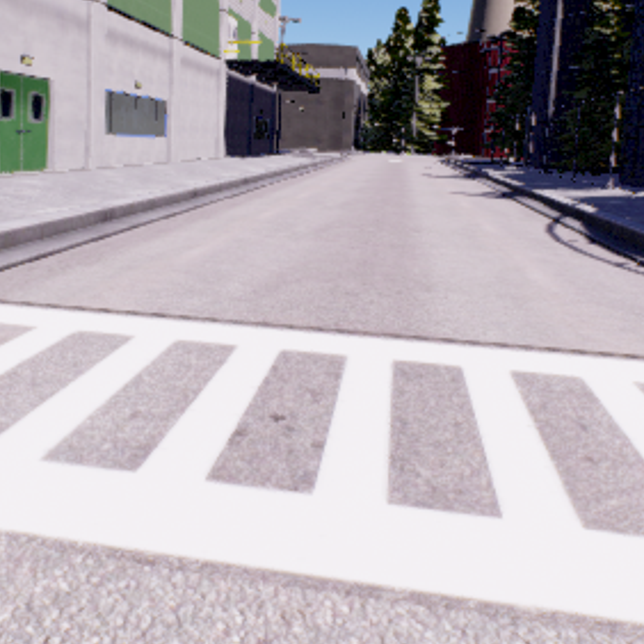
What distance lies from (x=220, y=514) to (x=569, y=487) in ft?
4.67

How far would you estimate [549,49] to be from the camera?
4467 cm

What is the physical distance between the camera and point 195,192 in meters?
14.2

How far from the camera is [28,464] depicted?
117 inches

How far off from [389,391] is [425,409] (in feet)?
0.96

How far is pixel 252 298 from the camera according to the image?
6.16m

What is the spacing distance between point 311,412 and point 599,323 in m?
3.22

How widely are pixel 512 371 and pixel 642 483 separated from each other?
145cm

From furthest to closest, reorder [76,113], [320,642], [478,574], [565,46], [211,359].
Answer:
[565,46]
[76,113]
[211,359]
[478,574]
[320,642]

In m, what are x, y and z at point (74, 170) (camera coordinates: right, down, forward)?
(-7.23, -4.48, 20.33)

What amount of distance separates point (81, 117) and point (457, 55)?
6476cm

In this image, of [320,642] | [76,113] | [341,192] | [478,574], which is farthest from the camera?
[76,113]

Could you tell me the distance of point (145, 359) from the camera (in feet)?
14.4

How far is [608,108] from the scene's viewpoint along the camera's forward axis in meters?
38.3

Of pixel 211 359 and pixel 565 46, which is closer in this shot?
pixel 211 359

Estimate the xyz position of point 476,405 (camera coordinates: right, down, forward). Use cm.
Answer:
(79, 40, 401)

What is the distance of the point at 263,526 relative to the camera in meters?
2.67

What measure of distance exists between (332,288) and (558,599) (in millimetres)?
4506

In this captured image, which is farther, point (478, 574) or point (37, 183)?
point (37, 183)

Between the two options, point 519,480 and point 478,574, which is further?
point 519,480

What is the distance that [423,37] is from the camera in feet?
246

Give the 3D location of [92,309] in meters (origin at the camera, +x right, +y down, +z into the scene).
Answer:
(-1.77, -0.13, 5.51)

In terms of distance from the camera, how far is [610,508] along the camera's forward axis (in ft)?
9.87
